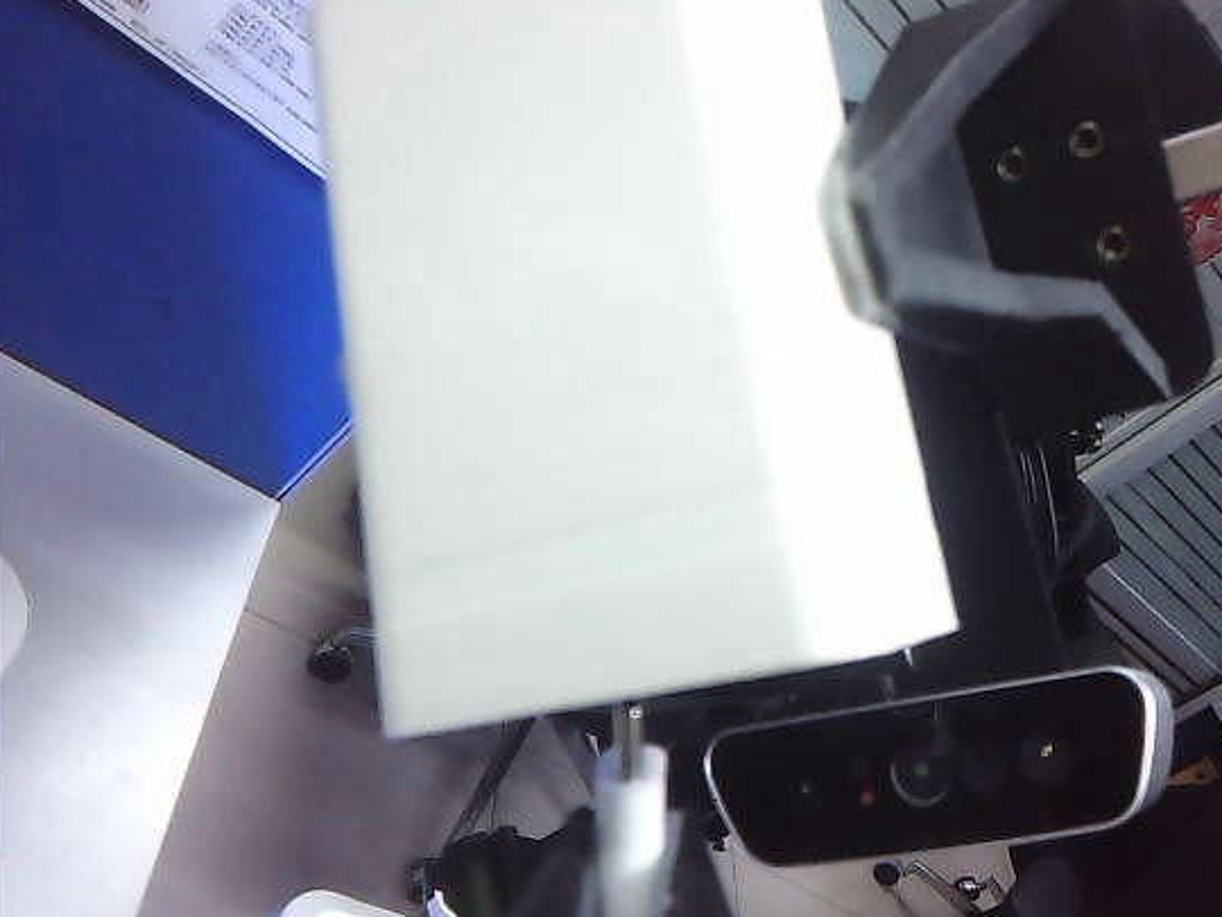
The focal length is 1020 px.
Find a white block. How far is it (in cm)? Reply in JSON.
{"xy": [646, 478], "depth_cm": 7.3}
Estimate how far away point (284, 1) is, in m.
0.56
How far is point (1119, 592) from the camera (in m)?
2.90
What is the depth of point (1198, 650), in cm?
308.1
